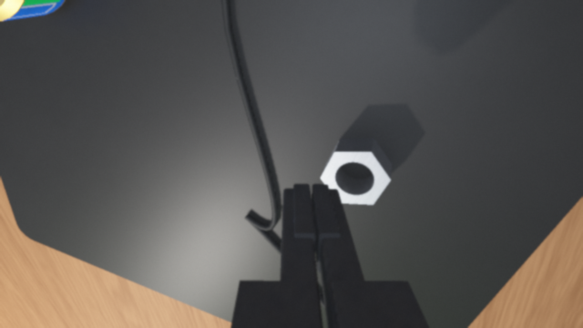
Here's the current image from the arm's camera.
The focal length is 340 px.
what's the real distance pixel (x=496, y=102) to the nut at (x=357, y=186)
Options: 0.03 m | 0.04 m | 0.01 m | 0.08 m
0.08 m
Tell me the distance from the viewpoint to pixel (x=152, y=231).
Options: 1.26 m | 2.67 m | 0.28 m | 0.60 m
0.28 m
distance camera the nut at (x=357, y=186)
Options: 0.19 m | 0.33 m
0.19 m
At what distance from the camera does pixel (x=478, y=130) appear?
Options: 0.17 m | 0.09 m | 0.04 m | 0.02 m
0.17 m
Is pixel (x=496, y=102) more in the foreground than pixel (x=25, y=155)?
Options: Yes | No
Yes
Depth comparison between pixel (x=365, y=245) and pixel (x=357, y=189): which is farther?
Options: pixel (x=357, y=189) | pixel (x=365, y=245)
pixel (x=365, y=245)
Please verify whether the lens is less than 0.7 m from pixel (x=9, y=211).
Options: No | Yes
Yes
